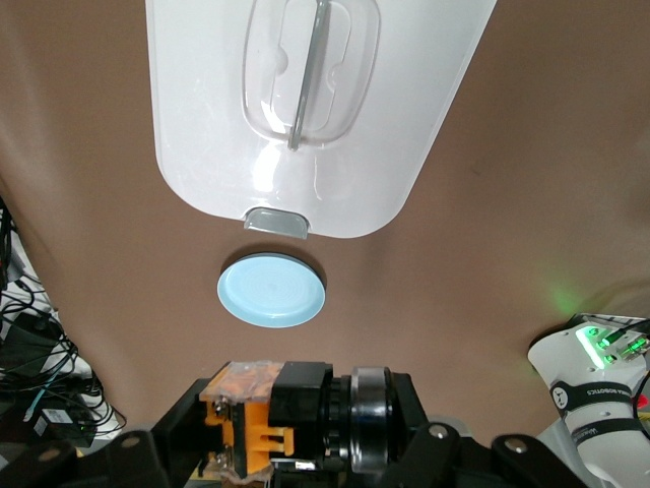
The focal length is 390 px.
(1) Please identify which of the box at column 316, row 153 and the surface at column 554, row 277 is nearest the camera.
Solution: the box at column 316, row 153
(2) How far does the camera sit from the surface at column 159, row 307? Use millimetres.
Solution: ~757 millimetres
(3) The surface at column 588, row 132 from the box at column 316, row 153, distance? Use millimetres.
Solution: ~384 millimetres
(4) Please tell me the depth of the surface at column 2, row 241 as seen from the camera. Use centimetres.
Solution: ~61.0 centimetres
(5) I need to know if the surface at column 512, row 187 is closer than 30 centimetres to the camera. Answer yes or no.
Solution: no
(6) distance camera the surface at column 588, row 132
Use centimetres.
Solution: ~50.4 centimetres
